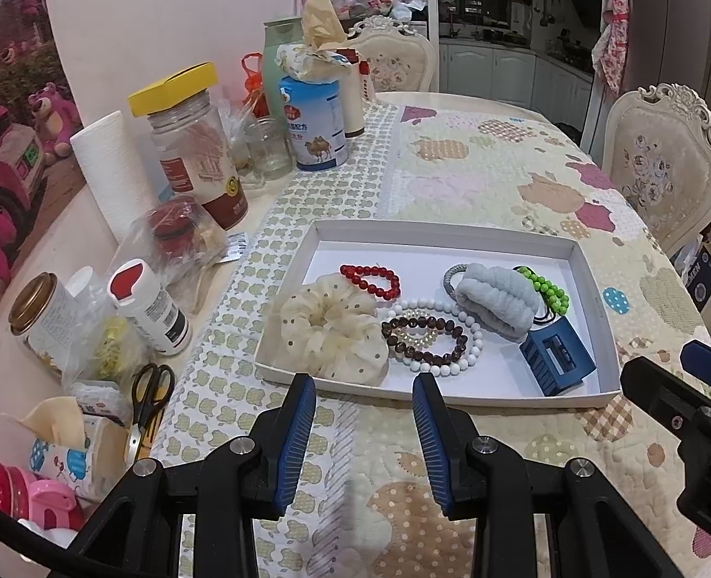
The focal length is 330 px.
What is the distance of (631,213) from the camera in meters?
0.423

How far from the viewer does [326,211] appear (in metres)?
0.480

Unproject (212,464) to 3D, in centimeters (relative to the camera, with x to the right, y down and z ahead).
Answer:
(-3.6, 4.3, 6.8)

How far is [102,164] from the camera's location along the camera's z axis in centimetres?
31.2

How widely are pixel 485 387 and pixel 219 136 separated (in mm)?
454

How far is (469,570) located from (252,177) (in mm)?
651

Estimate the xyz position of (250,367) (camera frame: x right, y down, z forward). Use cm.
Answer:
(-10.7, 7.8, 31.7)

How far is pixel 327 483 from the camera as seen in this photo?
236 millimetres

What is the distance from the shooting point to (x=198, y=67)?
324mm

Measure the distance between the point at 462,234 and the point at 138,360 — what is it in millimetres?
409

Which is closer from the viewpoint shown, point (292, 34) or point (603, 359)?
point (603, 359)

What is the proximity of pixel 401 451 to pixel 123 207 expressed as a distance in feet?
1.452

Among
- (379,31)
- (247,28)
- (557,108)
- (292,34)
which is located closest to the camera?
(292,34)

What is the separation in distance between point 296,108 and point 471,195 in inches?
12.41

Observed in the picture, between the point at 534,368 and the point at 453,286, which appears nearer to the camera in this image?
the point at 534,368

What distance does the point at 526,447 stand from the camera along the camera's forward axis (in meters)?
0.231

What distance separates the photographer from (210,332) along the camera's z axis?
0.351 metres

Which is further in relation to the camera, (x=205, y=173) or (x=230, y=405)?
(x=205, y=173)

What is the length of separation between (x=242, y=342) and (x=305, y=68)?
39.4 cm

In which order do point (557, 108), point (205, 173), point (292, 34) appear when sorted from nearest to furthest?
point (205, 173) → point (292, 34) → point (557, 108)

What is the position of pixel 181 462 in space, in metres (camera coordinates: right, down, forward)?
(-0.163, 0.159, 0.248)

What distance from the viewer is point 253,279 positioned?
0.401 meters

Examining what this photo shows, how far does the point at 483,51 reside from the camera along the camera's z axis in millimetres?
2416
